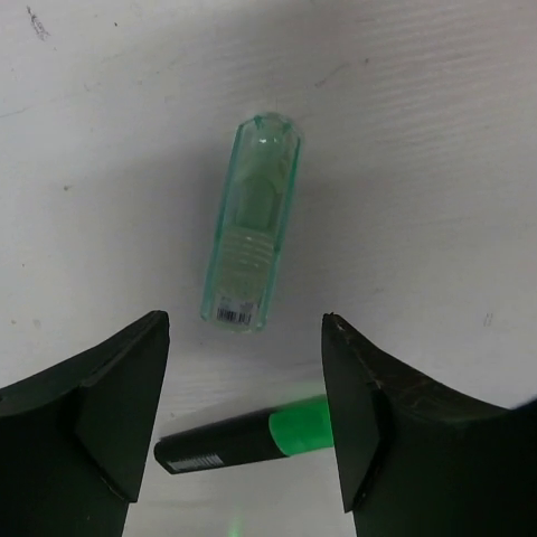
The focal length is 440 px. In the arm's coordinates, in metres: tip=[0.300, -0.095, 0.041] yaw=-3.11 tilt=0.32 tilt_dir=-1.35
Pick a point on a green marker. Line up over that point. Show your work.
Green marker: pixel (298, 427)
Spot straight below the gripper: (247, 292)
Offset right in the picture ≈ 0.021 m
Offset up in the picture ≈ -0.080 m
Picture right, in the arm's axes = (cos(yaw), sin(yaw)) = (cos(-3.11), sin(-3.11)) = (-1.000, -0.032)
Picture up, in the arm's axes = (-sin(yaw), cos(yaw)) = (0.032, -1.000)
Move = offset right × picture right + offset up × picture up = 0.021 × (-1.000, -0.032) + (-0.080) × (0.032, -1.000) = (-0.024, 0.079) m
Target = tip + move = (0.300, -0.095) + (-0.024, 0.079) = (0.276, -0.016) m
Length of the move = √((-0.024)² + 0.079²) = 0.083 m
Lined up to begin with (within 0.02 m)? 0.083 ≥ 0.02, so no
